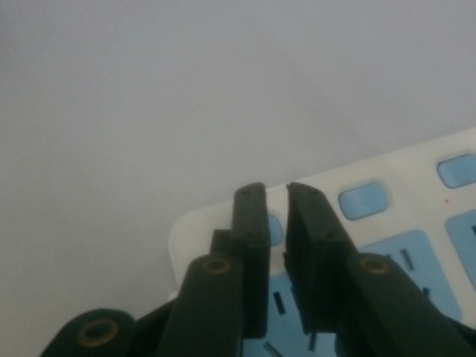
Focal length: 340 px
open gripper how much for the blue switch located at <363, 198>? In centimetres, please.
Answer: Just about 1.2 cm.
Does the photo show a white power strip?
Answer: Yes
